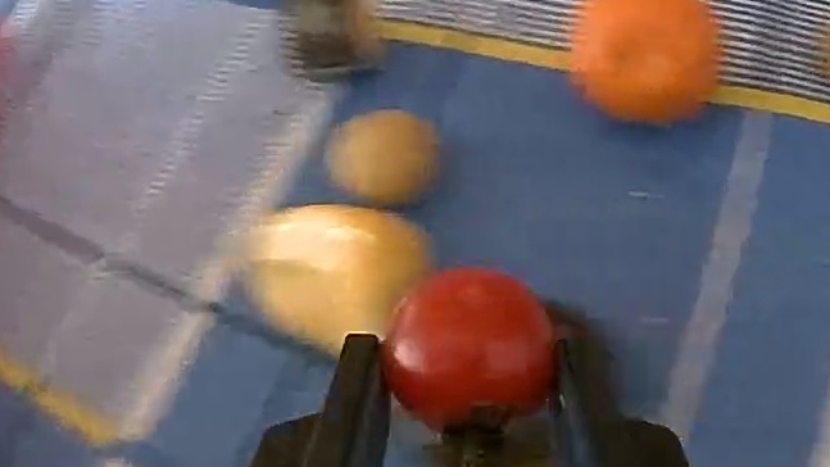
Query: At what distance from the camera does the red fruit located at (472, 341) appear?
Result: 0.105 m.
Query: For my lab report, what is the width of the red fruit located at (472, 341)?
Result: 0.024 m.
